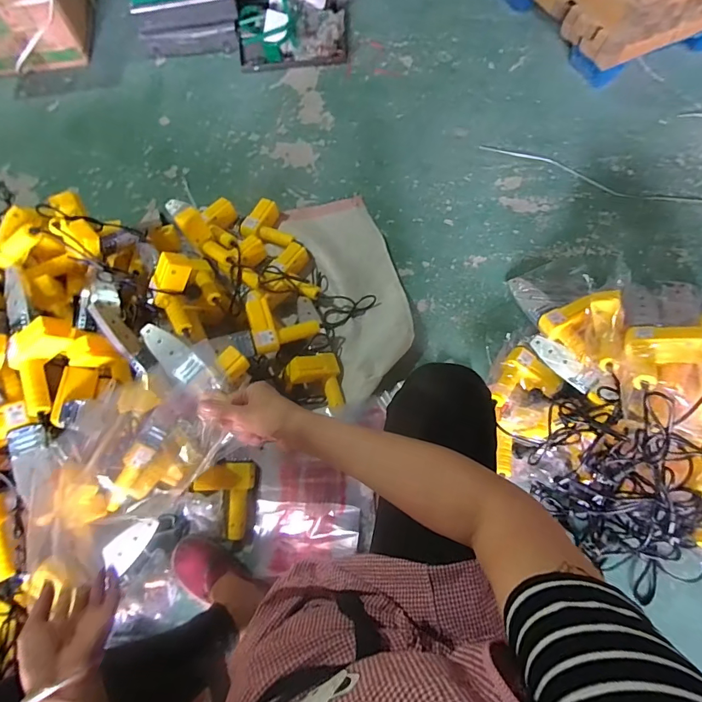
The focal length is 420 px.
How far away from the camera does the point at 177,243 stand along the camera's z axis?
41.50 inches

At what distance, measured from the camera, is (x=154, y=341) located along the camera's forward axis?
34.09 inches

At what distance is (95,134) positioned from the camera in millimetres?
1300

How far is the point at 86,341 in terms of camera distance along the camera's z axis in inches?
30.26

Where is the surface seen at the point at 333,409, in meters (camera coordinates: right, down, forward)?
(-0.038, 0.129, 0.911)

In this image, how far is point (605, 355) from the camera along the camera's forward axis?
79.6cm

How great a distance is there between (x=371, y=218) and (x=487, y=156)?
0.410 meters

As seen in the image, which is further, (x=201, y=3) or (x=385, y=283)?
(x=201, y=3)

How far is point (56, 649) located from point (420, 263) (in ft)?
3.226

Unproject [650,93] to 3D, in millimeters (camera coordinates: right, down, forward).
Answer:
(935, -803, 1298)

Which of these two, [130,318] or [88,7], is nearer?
[130,318]

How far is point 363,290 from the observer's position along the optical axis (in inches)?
41.48

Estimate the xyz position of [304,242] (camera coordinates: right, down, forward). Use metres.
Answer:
(-0.125, -0.294, 1.126)

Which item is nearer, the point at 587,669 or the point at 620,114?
the point at 587,669

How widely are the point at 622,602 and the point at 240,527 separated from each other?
2.452 feet

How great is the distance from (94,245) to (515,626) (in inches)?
37.72

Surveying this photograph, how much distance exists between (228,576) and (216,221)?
2.682 ft

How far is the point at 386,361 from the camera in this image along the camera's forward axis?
3.075 feet

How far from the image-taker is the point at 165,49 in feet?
4.702

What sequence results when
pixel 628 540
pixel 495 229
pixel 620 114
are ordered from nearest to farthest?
1. pixel 628 540
2. pixel 495 229
3. pixel 620 114

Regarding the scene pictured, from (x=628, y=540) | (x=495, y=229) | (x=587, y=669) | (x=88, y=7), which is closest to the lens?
(x=587, y=669)

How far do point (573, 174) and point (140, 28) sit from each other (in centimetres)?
151.5

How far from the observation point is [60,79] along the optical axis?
145.1 cm
